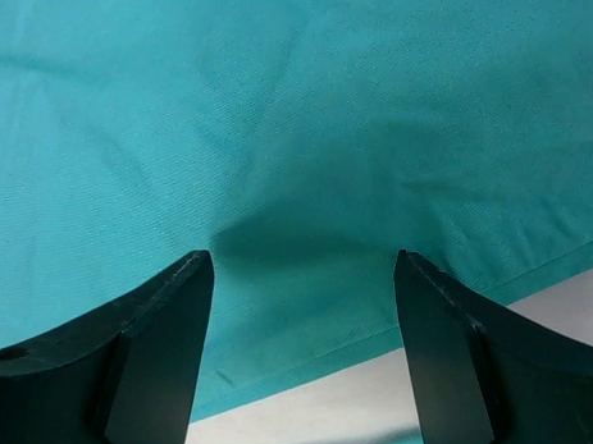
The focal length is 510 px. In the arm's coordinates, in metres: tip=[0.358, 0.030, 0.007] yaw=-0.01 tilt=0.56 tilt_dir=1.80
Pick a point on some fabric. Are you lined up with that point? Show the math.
Fabric: pixel (304, 82)
Where the gripper would land: (305, 253)
Error right in the image: about 0.000 m
Error up in the image: about 0.052 m
Image right, in the arm's axes = (cos(yaw), sin(yaw)) = (cos(-0.01), sin(-0.01)) = (1.000, -0.010)
Image up, in the arm's axes = (-sin(yaw), cos(yaw)) = (0.010, 1.000)
Move = error right * image right + error up * image up = 0.000 * (1.000, -0.010) + 0.052 * (0.010, 1.000) = (0.001, 0.052) m
New position = tip + move = (0.358, 0.030) + (0.001, 0.052) = (0.359, 0.082) m
Distance to move = sqrt(0.001^2 + 0.052^2) = 0.052 m
Lined up (within 0.02 m)? 0.052 >= 0.02, so no
